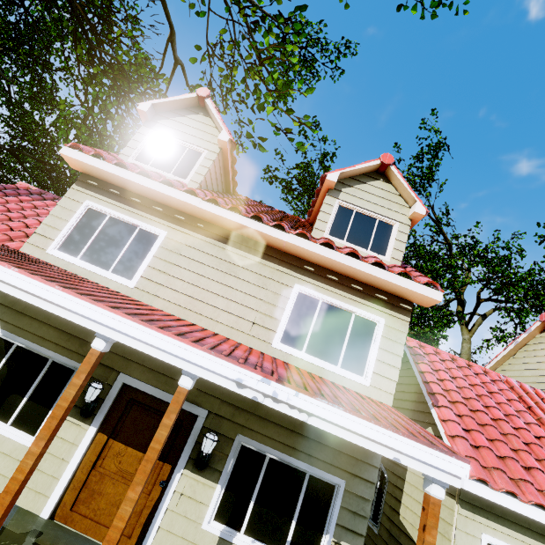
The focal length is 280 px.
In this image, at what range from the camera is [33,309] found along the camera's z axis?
5.33 m

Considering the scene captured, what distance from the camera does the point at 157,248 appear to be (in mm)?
5992

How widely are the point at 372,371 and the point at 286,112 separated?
6.91 meters

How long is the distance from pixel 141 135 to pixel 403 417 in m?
8.30

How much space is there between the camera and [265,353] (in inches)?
213

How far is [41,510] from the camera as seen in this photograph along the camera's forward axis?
430 cm

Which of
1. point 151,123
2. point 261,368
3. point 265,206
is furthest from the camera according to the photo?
point 265,206

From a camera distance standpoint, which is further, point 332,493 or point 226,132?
point 226,132

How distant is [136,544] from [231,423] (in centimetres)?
215

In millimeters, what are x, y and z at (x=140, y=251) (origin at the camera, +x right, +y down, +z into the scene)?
(-2824, -454, 5999)

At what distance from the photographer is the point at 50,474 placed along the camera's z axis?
14.6 ft

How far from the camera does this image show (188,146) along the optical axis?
706cm

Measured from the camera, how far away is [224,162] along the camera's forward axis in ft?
24.8

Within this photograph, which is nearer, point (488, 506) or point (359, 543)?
point (359, 543)

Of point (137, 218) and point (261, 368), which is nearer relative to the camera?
point (261, 368)

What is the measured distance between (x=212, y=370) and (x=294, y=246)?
3.24m

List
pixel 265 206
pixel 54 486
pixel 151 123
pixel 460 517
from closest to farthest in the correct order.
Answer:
pixel 54 486 → pixel 460 517 → pixel 151 123 → pixel 265 206

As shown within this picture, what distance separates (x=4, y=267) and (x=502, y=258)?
24.9m

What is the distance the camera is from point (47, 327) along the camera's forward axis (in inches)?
207

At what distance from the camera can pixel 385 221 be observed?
678 cm

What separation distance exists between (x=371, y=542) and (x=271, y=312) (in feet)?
24.0

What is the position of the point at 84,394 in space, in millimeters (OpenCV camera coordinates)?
(-3311, 2150, 4909)

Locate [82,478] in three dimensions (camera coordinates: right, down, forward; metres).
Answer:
(-3.09, 3.34, 4.53)
